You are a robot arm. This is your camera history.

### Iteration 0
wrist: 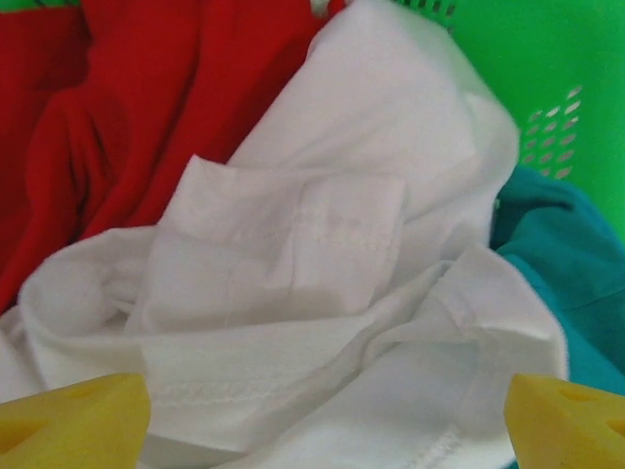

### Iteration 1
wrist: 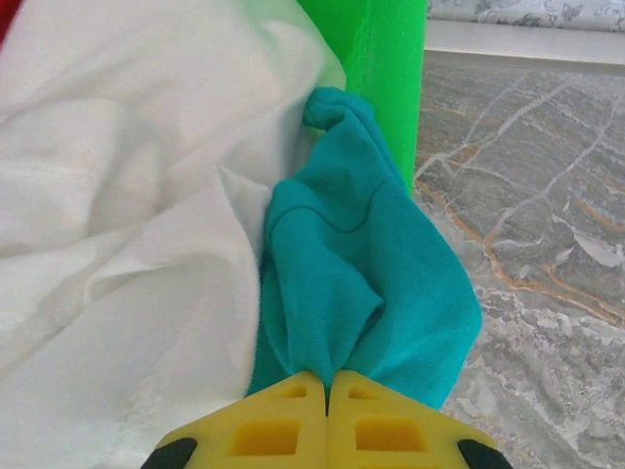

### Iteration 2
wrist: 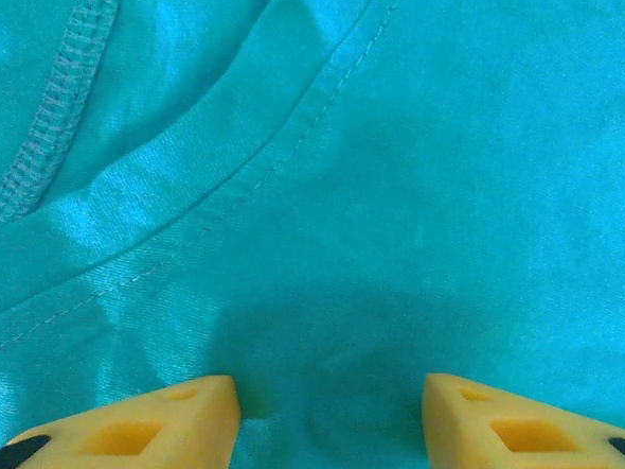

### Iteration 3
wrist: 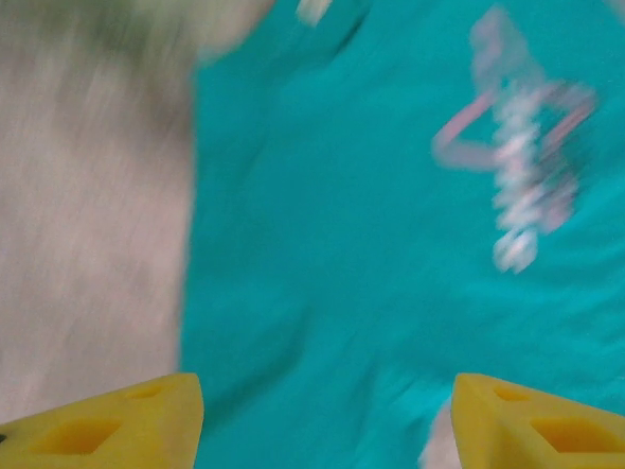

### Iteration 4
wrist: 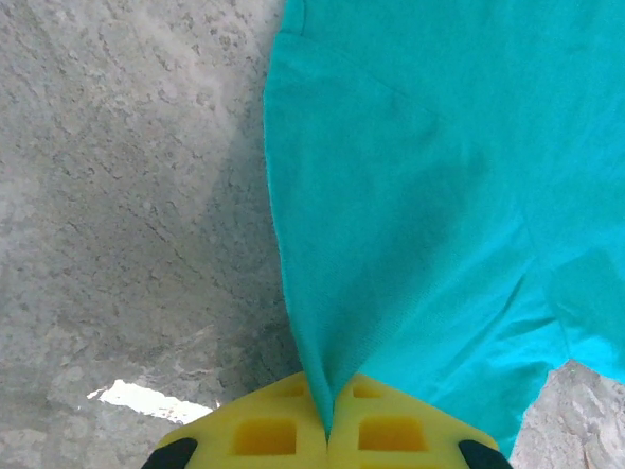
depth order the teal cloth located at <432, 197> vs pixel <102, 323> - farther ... The teal cloth located at <432, 197>.
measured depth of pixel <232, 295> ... 12.0 cm.
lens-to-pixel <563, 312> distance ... 17.6 cm.
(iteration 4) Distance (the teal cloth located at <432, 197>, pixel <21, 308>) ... 12.2 cm.
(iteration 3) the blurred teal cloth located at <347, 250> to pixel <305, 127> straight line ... 7.7 cm.
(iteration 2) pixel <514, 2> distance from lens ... 8.6 cm.
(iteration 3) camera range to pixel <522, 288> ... 30.7 cm.
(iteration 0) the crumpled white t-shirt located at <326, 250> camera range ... 11.8 cm.
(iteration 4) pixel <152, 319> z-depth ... 11.1 cm.
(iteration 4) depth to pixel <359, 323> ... 11.6 cm.
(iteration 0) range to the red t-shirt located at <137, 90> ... 12.9 cm.
